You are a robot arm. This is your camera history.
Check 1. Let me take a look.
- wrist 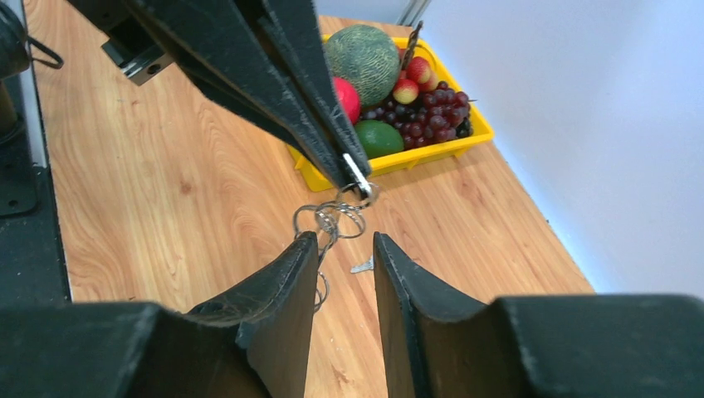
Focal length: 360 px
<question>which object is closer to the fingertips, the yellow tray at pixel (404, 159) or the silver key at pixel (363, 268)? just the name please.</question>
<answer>the silver key</answer>
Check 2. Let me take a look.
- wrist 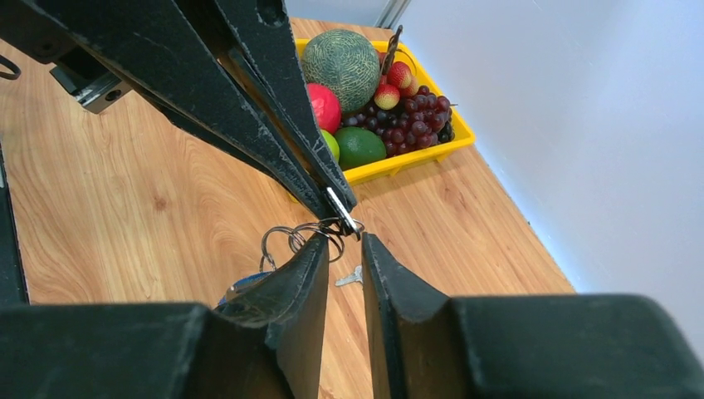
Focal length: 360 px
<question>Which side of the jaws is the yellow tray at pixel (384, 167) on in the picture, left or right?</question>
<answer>right</answer>
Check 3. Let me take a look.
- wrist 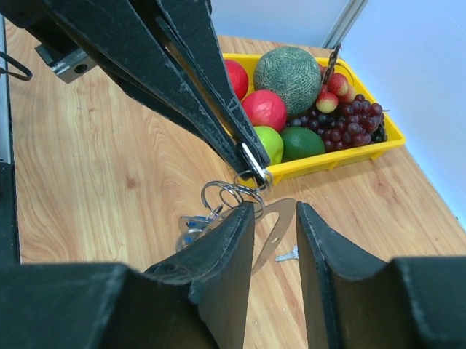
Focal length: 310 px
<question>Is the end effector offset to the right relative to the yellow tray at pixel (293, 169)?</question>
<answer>no</answer>
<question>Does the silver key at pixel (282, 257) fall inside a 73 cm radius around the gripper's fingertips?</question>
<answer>yes</answer>
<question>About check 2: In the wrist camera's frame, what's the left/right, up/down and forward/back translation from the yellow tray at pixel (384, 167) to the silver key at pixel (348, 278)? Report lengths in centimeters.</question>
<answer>left: 4.9 cm, down: 13.7 cm and back: 4.7 cm</answer>
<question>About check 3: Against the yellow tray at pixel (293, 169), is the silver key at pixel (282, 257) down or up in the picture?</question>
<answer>down</answer>
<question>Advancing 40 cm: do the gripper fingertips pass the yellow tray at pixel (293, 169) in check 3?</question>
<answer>yes</answer>
